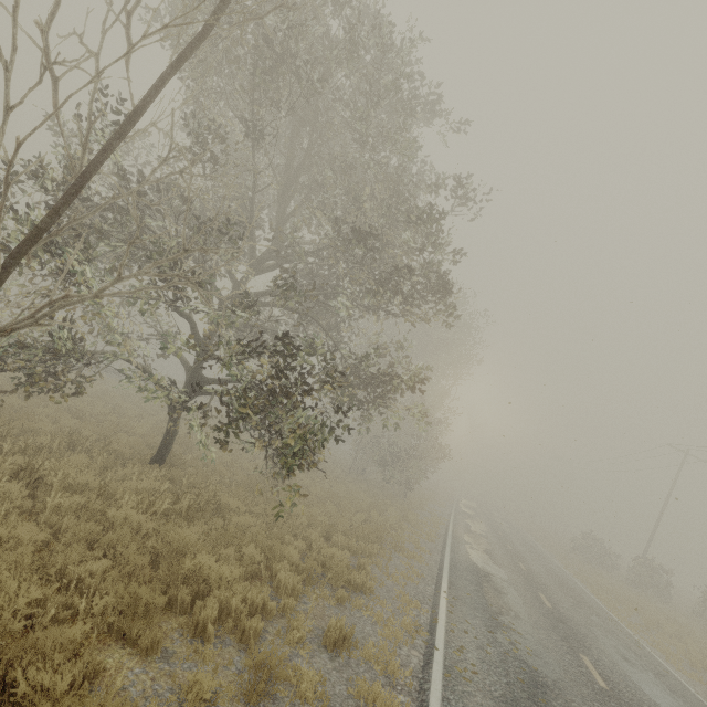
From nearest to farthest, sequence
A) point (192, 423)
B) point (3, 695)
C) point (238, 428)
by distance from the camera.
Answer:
point (3, 695), point (192, 423), point (238, 428)

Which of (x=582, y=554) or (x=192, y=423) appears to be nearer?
(x=192, y=423)

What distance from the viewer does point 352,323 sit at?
2897cm

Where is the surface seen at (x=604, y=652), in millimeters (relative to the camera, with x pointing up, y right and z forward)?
(-8579, 7215, 10148)

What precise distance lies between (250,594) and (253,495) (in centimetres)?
683

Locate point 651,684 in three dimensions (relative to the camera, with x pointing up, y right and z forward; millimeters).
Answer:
(-8621, 7757, 9211)

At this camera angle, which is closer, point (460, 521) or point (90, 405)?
point (90, 405)

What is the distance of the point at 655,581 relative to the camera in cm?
2484

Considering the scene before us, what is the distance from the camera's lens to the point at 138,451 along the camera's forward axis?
11.6m

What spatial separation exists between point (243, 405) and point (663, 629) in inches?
915

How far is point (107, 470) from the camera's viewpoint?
31.1 feet

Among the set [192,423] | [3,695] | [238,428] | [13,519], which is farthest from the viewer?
[238,428]

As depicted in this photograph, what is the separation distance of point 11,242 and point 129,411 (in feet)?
40.3

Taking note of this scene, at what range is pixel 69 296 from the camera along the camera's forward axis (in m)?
5.34

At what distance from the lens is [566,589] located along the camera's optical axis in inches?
652

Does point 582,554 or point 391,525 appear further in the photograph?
point 582,554

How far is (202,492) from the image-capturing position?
1011 cm

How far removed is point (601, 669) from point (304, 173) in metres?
17.5

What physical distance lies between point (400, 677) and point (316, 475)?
13.1 metres

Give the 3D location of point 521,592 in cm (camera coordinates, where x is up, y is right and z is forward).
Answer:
(-874, 615, 1291)

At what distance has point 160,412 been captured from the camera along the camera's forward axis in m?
21.1

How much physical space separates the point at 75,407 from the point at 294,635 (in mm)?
13948

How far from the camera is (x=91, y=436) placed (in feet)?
36.7
